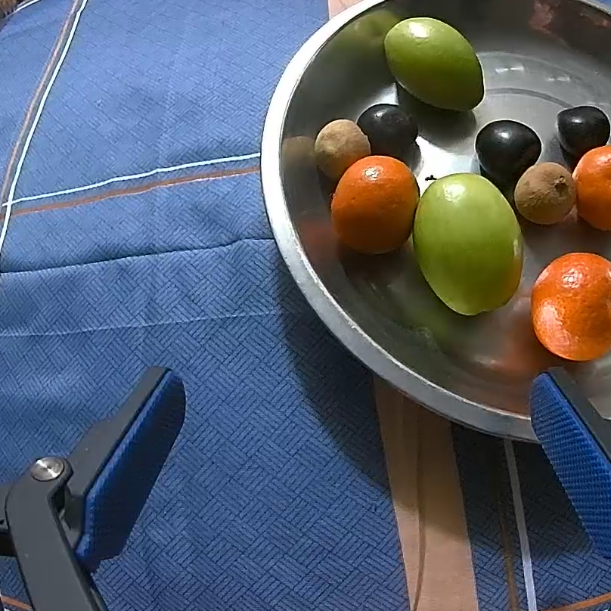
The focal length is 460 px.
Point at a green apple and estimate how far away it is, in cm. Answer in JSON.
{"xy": [467, 232], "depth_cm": 15.5}
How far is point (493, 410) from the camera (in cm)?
13.2
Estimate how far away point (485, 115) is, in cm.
22.1
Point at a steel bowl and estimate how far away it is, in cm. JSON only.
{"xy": [551, 51], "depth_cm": 23.3}
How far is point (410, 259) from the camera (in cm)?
18.6
